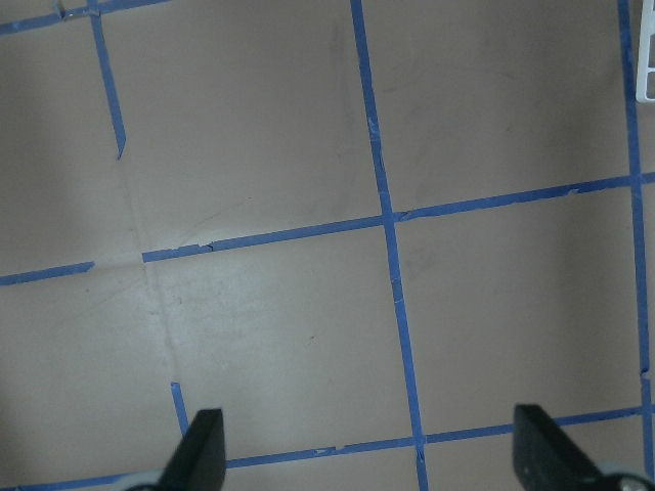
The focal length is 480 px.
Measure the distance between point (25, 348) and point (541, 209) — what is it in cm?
55.1

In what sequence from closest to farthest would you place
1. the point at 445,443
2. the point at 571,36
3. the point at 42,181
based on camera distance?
the point at 571,36 → the point at 42,181 → the point at 445,443

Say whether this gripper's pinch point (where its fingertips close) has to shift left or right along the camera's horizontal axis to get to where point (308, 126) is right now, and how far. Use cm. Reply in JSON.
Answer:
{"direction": "left", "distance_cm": 3.2}

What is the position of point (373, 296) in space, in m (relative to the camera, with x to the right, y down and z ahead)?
(0.044, 0.051, 0.481)

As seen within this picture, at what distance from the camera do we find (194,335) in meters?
0.496

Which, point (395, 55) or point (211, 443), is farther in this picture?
point (395, 55)

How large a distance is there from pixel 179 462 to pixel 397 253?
1.233 ft

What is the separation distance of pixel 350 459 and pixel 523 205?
321mm

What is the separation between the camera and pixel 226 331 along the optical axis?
1.621 feet

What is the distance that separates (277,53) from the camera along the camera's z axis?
444 millimetres

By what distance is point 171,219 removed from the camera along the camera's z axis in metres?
0.475

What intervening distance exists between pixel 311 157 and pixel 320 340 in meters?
0.186

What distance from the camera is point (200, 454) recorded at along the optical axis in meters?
0.121

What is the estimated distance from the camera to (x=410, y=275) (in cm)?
47.6

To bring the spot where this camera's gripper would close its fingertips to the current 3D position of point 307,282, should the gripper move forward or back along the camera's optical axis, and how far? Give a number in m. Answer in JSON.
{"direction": "forward", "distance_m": 0.321}

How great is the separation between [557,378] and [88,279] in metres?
0.493

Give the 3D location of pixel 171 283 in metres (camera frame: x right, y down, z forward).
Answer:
(-0.162, 0.039, 0.487)

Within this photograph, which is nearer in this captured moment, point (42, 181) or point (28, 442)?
point (42, 181)

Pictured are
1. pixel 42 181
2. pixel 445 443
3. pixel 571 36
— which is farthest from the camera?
pixel 445 443

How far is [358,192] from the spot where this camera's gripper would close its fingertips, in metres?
0.323

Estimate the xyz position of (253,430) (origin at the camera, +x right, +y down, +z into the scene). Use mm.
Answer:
(-82, 199, 512)

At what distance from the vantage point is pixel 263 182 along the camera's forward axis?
0.466 meters

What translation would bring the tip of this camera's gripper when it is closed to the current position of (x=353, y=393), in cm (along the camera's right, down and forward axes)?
(1.3, 9.8, 34.0)

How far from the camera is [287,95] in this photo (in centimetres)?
45.0

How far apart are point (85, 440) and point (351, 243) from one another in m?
0.366

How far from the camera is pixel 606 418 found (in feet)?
1.624

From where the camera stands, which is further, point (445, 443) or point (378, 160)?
point (445, 443)
